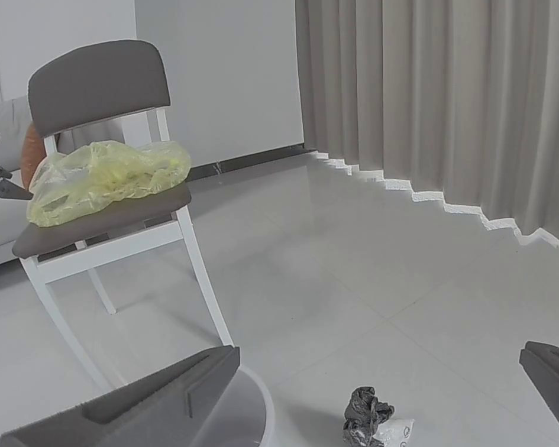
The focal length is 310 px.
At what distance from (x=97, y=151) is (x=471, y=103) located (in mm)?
1266

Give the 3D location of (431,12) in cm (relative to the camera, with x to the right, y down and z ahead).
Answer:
(60.1, -92.0, 102.4)

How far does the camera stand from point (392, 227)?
4.041 feet

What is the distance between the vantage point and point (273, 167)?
89.59 inches

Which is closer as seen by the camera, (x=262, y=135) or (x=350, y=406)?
(x=350, y=406)

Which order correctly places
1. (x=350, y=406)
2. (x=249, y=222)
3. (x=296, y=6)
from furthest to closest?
(x=296, y=6)
(x=249, y=222)
(x=350, y=406)

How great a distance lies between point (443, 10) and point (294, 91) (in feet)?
4.570

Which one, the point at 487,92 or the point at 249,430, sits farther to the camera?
the point at 487,92

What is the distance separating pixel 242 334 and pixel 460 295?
25.43 inches

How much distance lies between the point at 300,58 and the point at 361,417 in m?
2.308

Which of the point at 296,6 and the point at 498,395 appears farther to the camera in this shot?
the point at 296,6

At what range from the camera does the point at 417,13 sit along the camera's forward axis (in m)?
1.052

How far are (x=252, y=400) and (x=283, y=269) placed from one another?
0.635 metres

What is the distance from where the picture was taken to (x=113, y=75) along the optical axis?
78.5cm

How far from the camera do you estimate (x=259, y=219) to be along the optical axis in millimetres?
1502

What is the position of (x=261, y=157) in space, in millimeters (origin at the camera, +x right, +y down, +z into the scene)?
(-146, -501, 2369)

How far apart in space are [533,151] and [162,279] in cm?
144.6

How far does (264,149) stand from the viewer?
7.723 feet

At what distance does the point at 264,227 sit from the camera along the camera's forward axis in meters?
1.424

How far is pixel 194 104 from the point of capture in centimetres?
205.3

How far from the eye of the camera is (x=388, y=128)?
152.1 cm

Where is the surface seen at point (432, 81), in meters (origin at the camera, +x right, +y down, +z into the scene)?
(0.655, -0.647, 1.163)

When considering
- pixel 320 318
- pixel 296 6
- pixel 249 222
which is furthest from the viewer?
pixel 296 6
